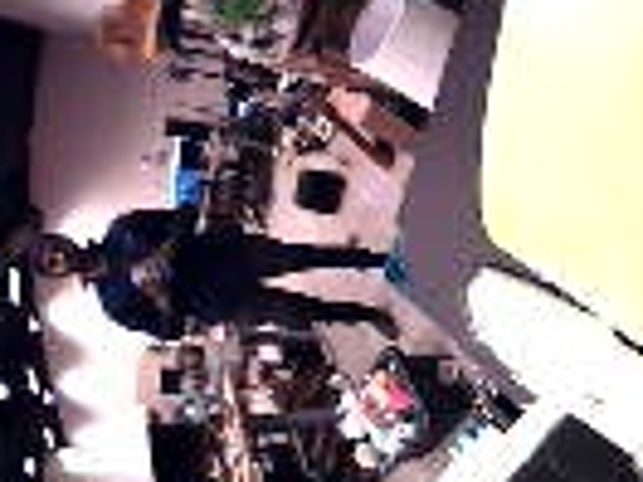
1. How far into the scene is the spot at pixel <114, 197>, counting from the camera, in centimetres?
568.0 centimetres
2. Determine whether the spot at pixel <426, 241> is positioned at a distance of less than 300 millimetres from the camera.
No
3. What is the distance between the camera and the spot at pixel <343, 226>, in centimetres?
303.8 centimetres
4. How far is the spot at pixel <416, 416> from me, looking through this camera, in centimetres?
148.0 centimetres
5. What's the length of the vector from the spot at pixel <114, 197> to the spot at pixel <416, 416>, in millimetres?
5821 millimetres
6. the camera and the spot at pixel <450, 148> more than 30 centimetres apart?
Yes
